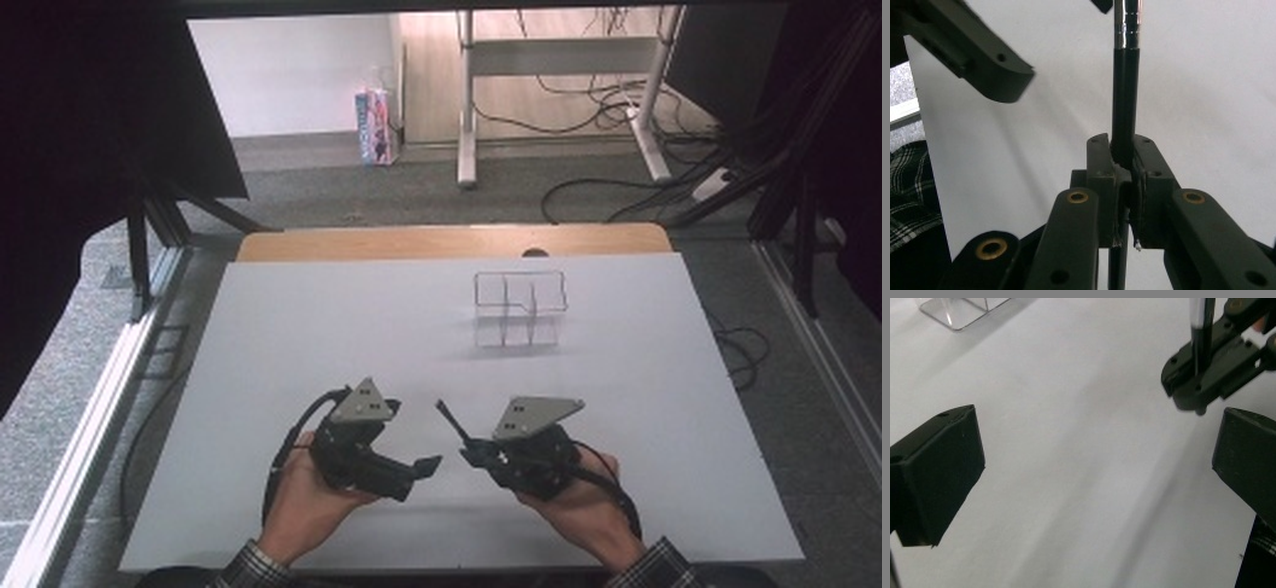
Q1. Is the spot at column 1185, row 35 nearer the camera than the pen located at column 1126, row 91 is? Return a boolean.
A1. false

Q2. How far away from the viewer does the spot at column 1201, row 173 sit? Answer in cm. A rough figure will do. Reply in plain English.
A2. It's about 20 centimetres away.

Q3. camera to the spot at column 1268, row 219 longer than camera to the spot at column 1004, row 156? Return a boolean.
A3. false

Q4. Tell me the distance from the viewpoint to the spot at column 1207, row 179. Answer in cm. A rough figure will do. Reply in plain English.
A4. About 19 centimetres from the camera.

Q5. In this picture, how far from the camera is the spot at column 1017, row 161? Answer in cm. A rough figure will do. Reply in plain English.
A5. It's 21 centimetres away.

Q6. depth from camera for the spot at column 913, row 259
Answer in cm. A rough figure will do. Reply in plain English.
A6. Maybe 22 centimetres.

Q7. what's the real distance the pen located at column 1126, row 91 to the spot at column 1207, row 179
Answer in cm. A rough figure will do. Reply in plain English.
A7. Roughly 14 centimetres.

